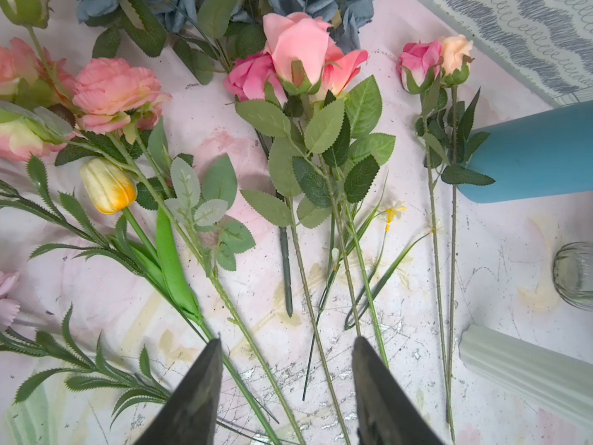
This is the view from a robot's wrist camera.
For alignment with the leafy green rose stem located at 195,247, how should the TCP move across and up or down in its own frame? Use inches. You'd move 3.2 in left and 2.4 in down.
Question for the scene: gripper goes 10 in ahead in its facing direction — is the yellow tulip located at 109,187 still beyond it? No
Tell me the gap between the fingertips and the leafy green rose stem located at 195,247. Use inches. 6.8 in, roughly.
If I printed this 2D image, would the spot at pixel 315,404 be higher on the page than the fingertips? No.
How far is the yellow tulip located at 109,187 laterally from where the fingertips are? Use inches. It comes to 5.5 in left.
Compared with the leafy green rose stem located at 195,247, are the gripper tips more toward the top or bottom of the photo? The gripper tips are nearer the bottom of the photo than the leafy green rose stem located at 195,247.
